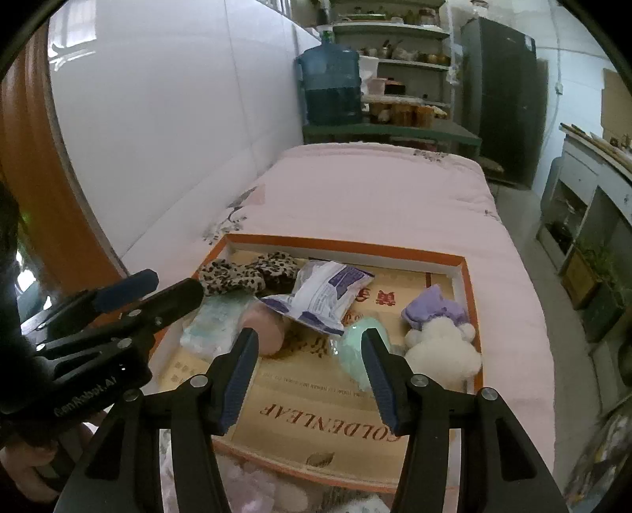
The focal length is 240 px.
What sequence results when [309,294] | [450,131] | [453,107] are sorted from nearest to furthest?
[309,294], [450,131], [453,107]

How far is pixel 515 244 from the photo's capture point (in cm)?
103.0

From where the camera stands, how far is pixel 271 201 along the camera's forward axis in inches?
16.95

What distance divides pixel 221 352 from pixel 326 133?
3.331ft

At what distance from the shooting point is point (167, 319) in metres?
0.109

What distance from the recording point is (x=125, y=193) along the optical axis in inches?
9.58

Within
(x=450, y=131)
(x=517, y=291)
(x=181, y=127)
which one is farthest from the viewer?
(x=450, y=131)

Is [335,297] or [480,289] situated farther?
[480,289]

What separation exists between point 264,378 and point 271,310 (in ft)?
0.201

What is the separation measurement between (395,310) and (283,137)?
0.740 m

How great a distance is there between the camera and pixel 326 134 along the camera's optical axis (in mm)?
944

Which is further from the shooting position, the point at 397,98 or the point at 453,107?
the point at 453,107

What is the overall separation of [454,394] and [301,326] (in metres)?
0.171

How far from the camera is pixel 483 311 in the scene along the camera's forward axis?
21.6cm

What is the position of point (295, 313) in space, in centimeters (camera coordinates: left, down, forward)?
(1.3, 3.4, 19.2)

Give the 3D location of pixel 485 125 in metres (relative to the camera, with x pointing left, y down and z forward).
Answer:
(-1.362, -1.139, 1.296)

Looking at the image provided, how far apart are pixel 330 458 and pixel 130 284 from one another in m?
0.199

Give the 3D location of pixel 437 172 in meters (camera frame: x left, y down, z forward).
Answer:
(-0.281, -0.218, 0.460)

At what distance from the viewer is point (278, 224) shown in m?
0.370

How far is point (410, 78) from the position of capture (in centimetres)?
149.9

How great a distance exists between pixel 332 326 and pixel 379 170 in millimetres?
413

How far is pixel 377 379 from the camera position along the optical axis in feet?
0.288

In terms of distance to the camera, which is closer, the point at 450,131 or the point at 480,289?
the point at 480,289
